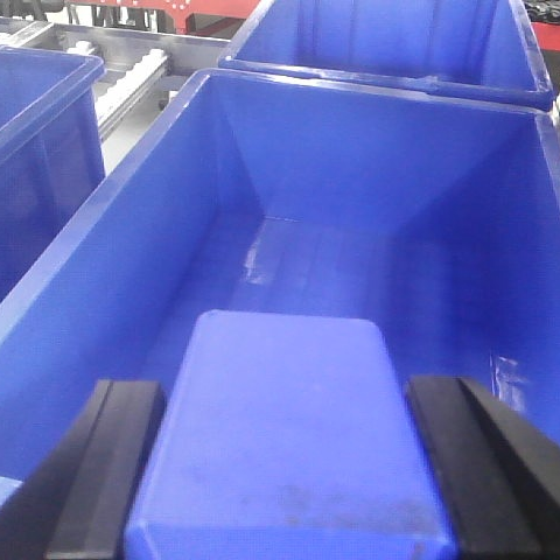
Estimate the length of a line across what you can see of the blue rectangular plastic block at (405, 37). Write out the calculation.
Real size ≈ 35.3 cm
Edges: (249, 18), (540, 55)
Size in the image = √((540 - 249)² + (55 - 18)²) = 293 px
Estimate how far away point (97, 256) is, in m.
0.407
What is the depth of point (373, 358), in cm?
10.1
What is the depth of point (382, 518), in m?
0.071
